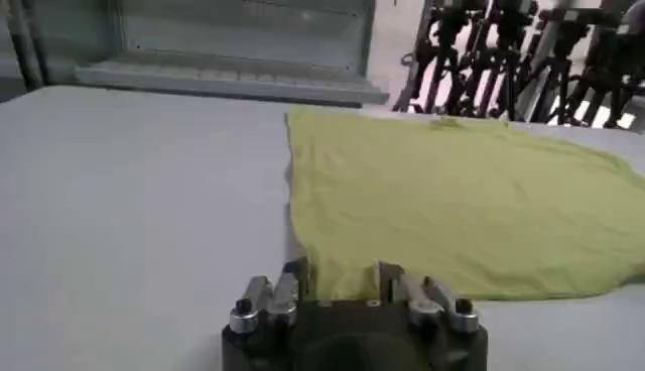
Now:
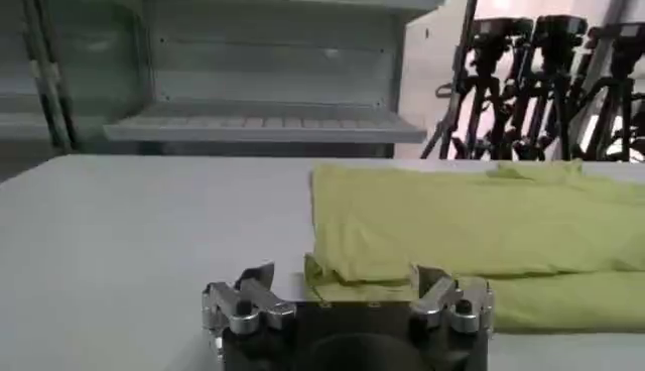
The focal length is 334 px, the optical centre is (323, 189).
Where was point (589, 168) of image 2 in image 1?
[515, 126]
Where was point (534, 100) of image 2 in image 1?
[487, 73]
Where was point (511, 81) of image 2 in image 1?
[467, 53]
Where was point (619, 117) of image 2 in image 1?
[558, 96]
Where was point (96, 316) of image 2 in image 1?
[126, 188]
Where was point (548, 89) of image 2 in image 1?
[500, 64]
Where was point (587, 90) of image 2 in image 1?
[533, 68]
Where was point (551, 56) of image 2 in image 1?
[505, 33]
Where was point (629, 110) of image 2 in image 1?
[565, 89]
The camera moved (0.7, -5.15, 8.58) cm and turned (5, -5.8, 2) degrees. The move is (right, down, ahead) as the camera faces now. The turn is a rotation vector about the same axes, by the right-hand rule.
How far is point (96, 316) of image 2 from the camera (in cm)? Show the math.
Same point in image 1: (126, 188)
Lens distortion: small
Without the rotation = (126, 188) rotated by (-5, 5.8, -2) degrees = (169, 223)
Disparity in y = 223 - 316 = -93 px
Pixels from centre = 223 - 189 = 34 px
Depth = (focal length × move down - pixels from centre × move ahead) / disparity = (334 × (-5.15) - 34 × 8.58) / (-93) = (-1720.1 - 291.72) / (-93) = -2011.82 / (-93) = 21.6 cm
